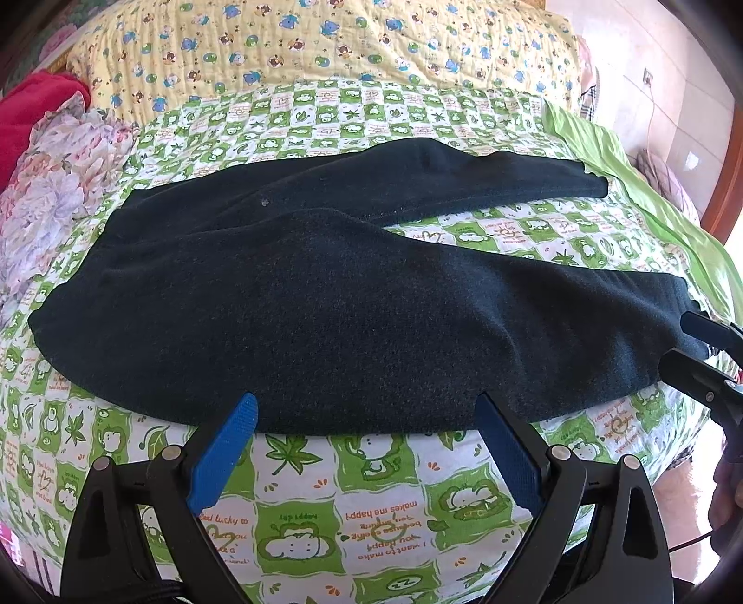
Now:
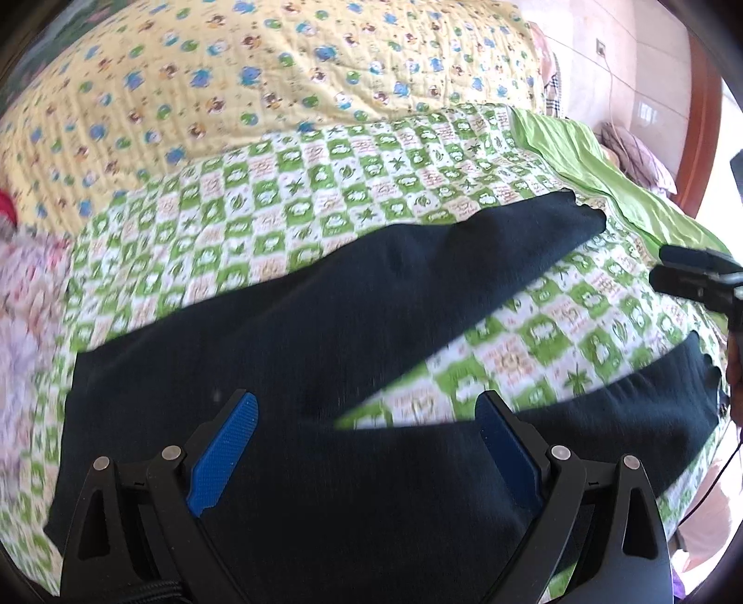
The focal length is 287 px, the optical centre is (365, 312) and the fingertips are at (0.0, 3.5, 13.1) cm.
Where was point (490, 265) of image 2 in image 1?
[499, 180]
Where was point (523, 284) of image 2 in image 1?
[525, 199]
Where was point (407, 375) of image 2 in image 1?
[421, 221]
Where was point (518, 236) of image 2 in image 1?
[527, 171]
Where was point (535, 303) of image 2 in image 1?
[533, 211]
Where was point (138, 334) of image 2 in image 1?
[197, 178]
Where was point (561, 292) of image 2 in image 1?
[557, 211]
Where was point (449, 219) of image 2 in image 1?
[472, 154]
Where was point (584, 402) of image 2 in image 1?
[570, 267]
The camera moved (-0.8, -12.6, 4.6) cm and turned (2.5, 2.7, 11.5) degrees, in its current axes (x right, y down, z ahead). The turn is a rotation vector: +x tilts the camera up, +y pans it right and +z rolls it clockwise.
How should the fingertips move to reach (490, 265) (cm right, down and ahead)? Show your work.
Match in image 1: (499, 180)
Lens distortion: too large to triangulate
Depth ~ 25.0 cm
Right of the camera ~ 11.8 cm
Down from the camera ~ -4.4 cm
Offset = (right, down, depth) - fingertips = (11.8, -4.4, 25.0) - (0.0, 3.5, 13.1) = (11.8, -7.9, 11.9) cm
Would closing now pinch that exact spot? no
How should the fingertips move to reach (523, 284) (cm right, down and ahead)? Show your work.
Match in image 1: (525, 199)
Lens distortion: too large to triangulate
Depth ~ 24.2 cm
Right of the camera ~ 15.1 cm
Down from the camera ~ -2.7 cm
Offset = (right, down, depth) - fingertips = (15.1, -2.7, 24.2) - (0.0, 3.5, 13.1) = (15.1, -6.2, 11.1) cm
Would closing now pinch that exact spot? no
